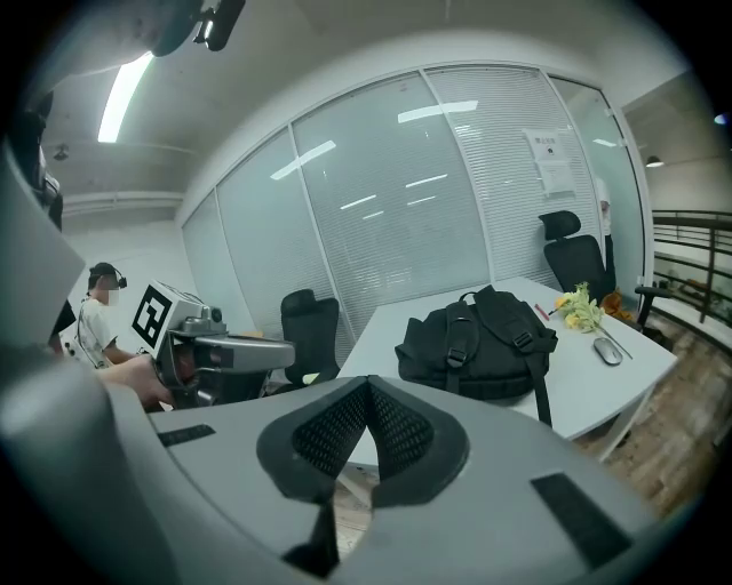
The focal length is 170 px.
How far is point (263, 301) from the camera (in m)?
1.529
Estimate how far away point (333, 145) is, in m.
1.017
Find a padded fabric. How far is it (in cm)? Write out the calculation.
Pixel: (309, 323)
Opposite edges: (310, 290), (310, 373)
Span in pixels = 373 − 290 = 83 px
True span ≈ 56.1 cm
Distance = focal length × true span ÷ span in pixels = 170 × 56.1 ÷ 83 = 114.9 cm
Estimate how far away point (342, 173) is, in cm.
106.2
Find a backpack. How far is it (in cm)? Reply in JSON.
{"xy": [486, 350], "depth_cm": 28.7}
